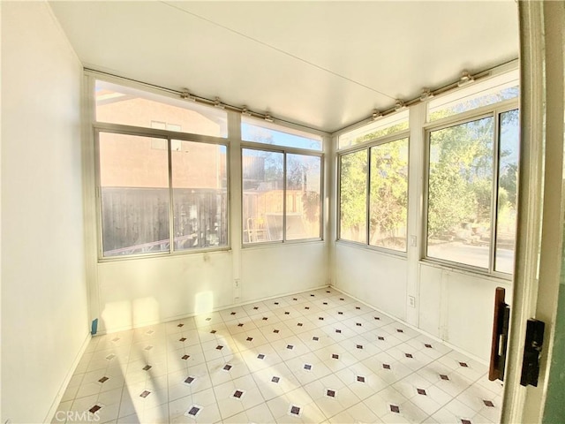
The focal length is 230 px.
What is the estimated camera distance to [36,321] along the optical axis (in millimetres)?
1562

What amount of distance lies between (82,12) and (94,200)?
5.86ft

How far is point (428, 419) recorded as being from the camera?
1704mm

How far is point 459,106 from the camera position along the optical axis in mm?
2549

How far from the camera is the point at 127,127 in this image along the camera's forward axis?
9.27 ft

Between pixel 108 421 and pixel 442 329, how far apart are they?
10.7 ft

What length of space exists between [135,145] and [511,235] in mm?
4253

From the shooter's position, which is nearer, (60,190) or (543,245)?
(543,245)

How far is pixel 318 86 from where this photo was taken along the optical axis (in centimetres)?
272

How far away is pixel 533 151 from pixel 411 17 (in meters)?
1.78

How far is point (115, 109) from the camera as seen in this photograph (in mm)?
2775

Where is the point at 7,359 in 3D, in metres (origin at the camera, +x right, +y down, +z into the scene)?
(-1.52, 0.82, 1.26)

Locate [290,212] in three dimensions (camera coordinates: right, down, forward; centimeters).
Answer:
(13, 1, 406)

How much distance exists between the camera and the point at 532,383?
534 millimetres

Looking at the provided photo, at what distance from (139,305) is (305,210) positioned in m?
2.87

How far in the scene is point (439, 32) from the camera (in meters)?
1.80

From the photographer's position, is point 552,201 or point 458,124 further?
point 458,124

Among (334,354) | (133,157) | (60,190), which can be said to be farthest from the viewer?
(133,157)

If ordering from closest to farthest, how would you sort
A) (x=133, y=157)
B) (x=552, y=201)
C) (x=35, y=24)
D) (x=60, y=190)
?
(x=552, y=201) → (x=35, y=24) → (x=60, y=190) → (x=133, y=157)

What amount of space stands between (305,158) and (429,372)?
3.35 meters

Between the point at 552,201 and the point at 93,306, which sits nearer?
the point at 552,201

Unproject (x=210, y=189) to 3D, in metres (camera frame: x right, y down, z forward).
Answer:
(-1.06, -0.33, 3.36)

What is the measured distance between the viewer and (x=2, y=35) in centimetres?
128
